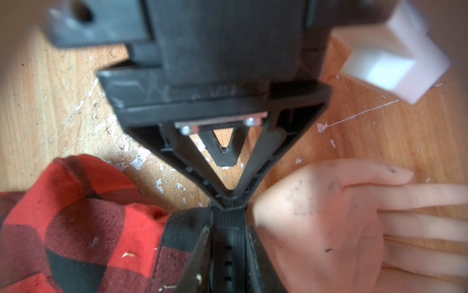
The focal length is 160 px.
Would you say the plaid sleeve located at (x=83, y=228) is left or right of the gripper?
left

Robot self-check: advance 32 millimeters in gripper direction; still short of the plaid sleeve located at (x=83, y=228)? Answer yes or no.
no

